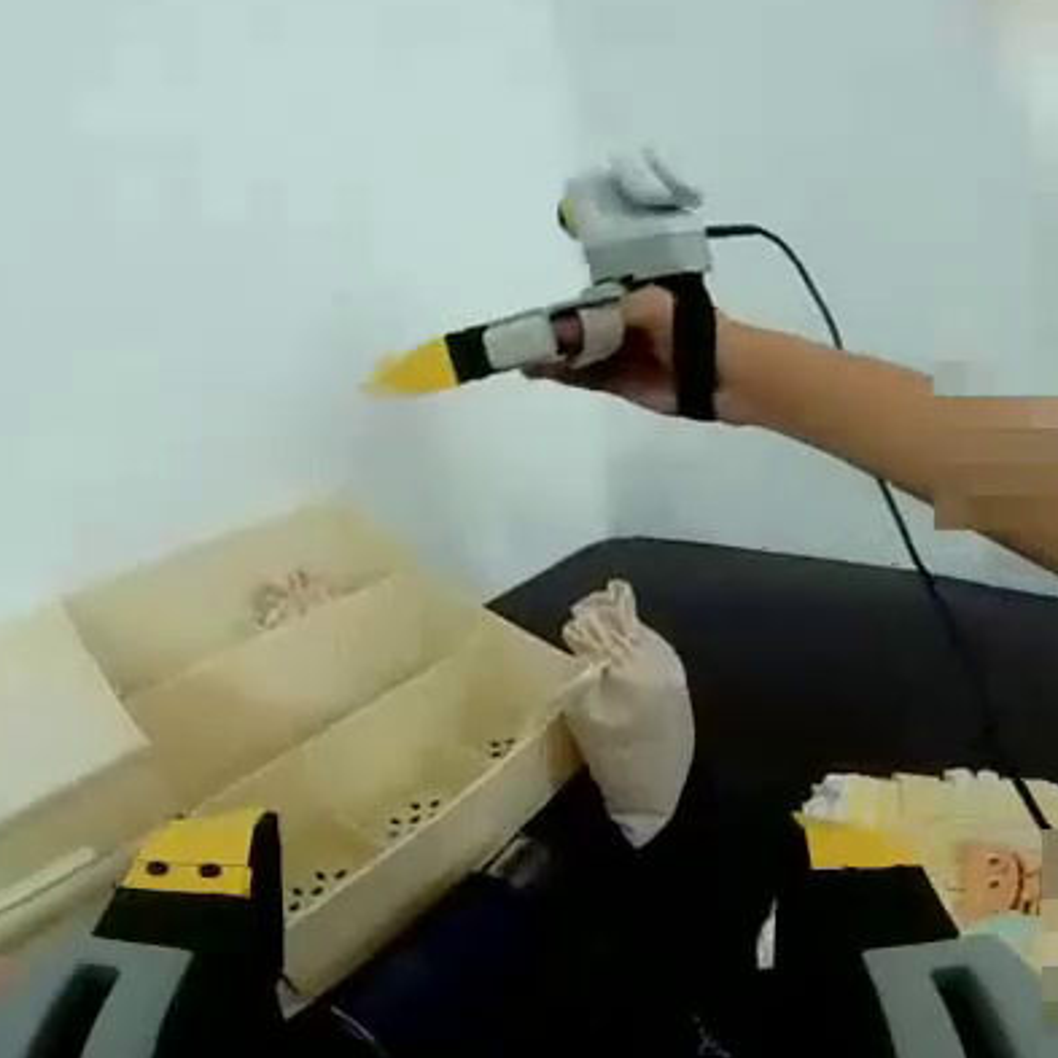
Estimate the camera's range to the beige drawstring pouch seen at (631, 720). Around 24.9 centimetres.
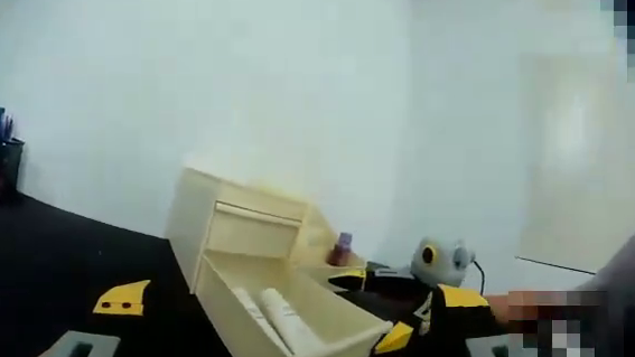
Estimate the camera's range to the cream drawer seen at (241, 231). Around 28.2 centimetres.
